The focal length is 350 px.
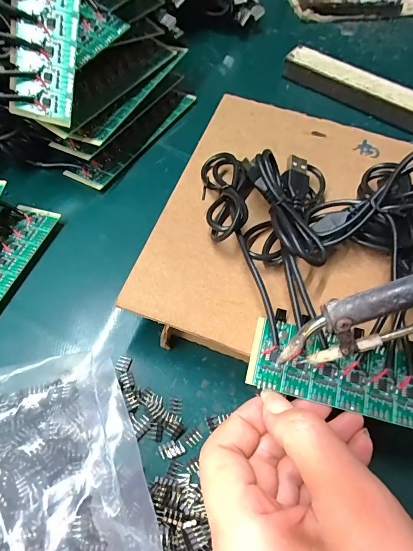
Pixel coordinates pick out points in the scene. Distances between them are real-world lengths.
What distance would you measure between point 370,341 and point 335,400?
0.034 metres

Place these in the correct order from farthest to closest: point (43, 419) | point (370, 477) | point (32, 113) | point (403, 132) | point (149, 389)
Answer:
point (403, 132)
point (32, 113)
point (149, 389)
point (43, 419)
point (370, 477)

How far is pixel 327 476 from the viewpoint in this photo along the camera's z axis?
118 millimetres

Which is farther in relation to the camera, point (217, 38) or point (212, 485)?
point (217, 38)

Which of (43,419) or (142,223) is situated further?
(142,223)

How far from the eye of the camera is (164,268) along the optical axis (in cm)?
20.1

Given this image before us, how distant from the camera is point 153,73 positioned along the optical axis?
31.0cm

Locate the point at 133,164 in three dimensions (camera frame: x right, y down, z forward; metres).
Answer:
(-0.061, -0.085, 0.295)

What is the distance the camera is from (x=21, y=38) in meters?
0.229

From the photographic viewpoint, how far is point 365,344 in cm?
15.9

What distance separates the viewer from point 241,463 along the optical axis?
13.5 centimetres

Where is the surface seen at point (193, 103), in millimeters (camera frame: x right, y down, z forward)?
(-16, -153, 357)

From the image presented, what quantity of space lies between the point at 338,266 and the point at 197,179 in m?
0.106

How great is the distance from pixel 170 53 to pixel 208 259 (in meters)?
0.208

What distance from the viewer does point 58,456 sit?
0.503ft

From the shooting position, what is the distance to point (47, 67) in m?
0.234

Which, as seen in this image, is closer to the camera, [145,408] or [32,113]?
[145,408]

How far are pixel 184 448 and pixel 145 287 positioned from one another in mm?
91

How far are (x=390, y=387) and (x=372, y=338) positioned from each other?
36mm

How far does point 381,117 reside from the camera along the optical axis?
37.0 cm

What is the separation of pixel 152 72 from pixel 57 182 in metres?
0.118

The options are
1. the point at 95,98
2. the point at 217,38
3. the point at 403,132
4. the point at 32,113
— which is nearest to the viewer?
the point at 32,113

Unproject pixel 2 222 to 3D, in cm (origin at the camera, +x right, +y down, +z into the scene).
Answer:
(-14.7, -3.6, 24.4)
